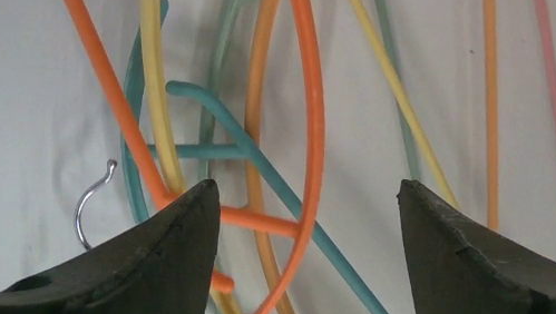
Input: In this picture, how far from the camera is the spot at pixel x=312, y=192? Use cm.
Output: 19.4 cm from the camera.
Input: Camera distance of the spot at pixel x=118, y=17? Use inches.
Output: I'd estimate 9.0 in.
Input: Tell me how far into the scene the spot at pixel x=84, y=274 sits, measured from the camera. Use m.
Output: Roughly 0.082 m from the viewpoint.
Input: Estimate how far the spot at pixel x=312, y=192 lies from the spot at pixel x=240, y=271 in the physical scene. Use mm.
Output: It's about 88 mm.
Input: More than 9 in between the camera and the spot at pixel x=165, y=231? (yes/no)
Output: No.
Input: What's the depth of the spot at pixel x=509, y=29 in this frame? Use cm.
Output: The camera is 21.0 cm from the spot at pixel x=509, y=29.
